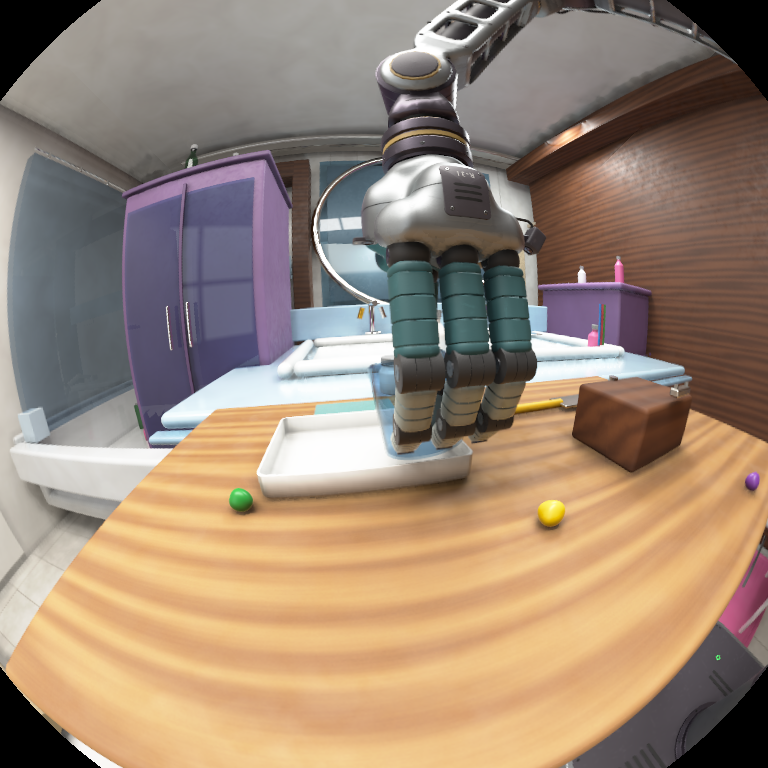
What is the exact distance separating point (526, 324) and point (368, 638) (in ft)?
0.75

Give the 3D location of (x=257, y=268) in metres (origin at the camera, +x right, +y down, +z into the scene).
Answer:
(-0.486, -0.443, 0.969)

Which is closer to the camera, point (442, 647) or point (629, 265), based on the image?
point (442, 647)

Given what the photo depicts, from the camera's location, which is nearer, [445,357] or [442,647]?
[442,647]

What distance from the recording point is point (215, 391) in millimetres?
710

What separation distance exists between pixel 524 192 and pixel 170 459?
361.0 cm

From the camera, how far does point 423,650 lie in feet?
0.36

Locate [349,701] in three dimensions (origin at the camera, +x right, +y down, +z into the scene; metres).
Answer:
(-0.017, 0.158, 0.079)

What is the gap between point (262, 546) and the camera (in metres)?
0.19

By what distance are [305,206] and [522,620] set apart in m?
2.55

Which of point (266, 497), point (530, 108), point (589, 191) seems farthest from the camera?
point (589, 191)

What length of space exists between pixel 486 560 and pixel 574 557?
72 mm

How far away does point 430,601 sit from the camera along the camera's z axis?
14.5 cm

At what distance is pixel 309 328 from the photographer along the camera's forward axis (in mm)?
1634

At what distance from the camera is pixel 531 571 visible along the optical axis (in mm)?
155

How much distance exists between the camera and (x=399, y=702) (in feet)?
0.26

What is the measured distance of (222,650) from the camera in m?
0.10

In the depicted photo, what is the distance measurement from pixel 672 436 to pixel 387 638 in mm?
410

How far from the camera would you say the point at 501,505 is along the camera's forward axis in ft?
0.77

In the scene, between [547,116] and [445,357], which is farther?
[547,116]

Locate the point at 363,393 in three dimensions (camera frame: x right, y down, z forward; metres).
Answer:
(-0.046, 0.021, 0.643)

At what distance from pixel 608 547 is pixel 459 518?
13.5cm

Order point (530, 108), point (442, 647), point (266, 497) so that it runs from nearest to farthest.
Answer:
point (442, 647)
point (266, 497)
point (530, 108)
